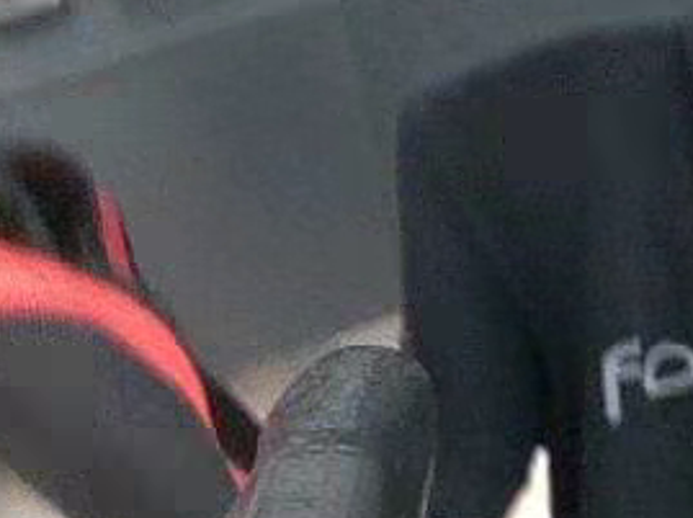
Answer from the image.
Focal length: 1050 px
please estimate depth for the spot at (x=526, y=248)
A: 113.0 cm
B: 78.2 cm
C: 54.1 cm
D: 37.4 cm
D
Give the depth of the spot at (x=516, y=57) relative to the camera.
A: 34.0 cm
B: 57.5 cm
A
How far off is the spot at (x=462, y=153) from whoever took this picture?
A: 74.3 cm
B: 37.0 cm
B
